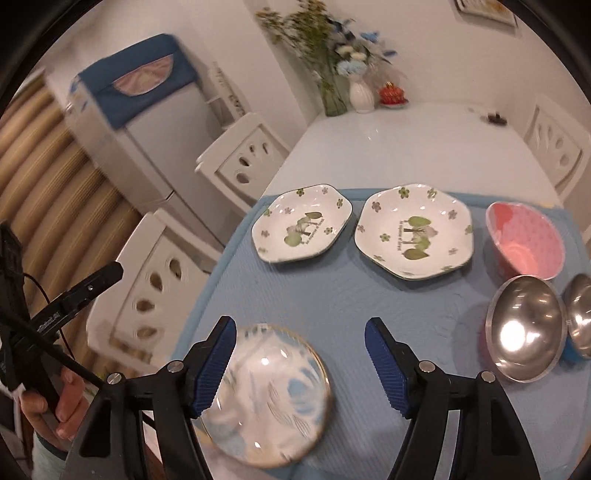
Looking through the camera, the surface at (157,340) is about 43 centimeters away.
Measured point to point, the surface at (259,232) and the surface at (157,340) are 35 centimeters apart.
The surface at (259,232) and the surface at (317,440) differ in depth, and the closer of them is the surface at (317,440).
